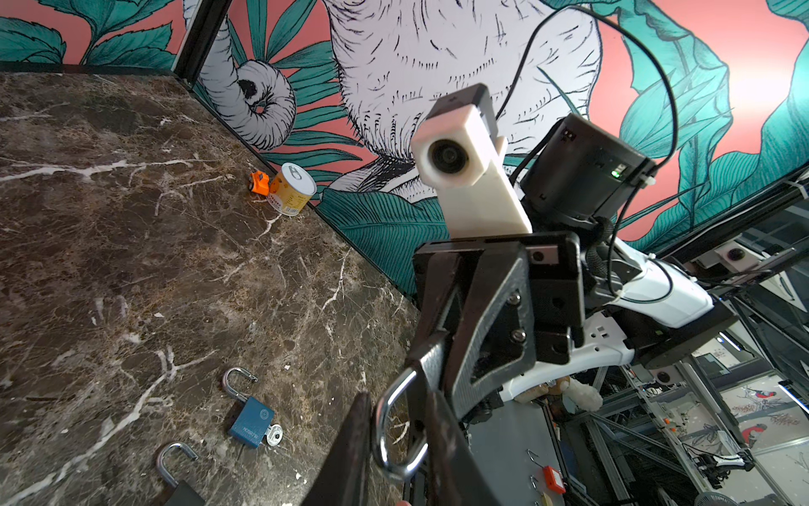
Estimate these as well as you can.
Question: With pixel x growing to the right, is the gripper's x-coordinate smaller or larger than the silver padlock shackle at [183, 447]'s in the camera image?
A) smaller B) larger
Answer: B) larger

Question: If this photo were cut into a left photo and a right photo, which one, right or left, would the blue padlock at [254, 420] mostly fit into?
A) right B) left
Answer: B) left

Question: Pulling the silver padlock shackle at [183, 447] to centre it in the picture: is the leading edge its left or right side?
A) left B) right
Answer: B) right

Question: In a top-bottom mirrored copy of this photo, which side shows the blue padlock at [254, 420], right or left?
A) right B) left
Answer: B) left

